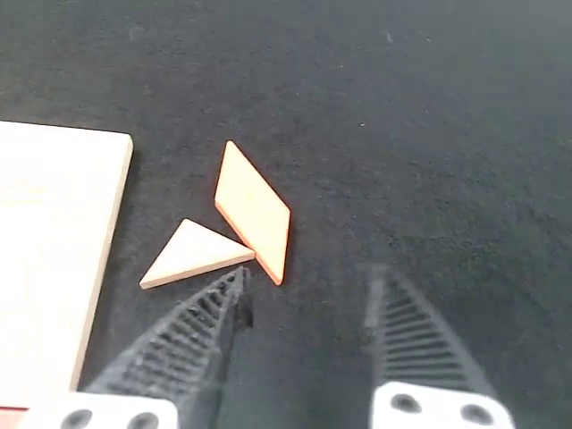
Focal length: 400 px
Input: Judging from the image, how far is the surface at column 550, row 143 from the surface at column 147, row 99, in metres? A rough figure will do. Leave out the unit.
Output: 0.22
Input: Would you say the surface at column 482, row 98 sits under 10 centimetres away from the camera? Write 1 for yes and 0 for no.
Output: 0
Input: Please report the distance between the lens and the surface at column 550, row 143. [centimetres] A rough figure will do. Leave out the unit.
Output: 22
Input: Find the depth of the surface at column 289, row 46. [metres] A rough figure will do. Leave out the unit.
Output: 0.23
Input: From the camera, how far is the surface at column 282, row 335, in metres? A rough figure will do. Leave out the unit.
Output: 0.16
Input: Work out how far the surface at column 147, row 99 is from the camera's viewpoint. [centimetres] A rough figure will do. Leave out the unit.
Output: 21
